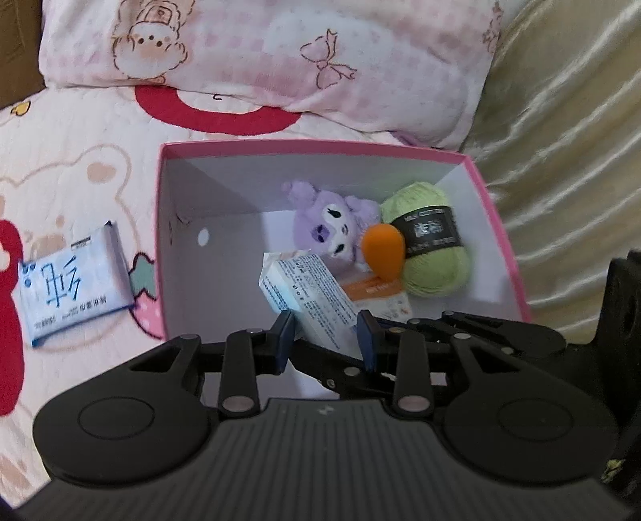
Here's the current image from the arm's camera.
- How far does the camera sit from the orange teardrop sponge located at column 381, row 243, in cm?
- Approx. 26.1cm
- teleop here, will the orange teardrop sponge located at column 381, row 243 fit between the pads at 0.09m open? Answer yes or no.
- Yes
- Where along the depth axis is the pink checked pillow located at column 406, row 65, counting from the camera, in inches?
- Approx. 12.1in
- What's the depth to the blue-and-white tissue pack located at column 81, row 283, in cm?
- Approx. 19.1cm
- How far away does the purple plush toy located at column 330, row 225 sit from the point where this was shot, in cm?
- Approx. 26.2cm
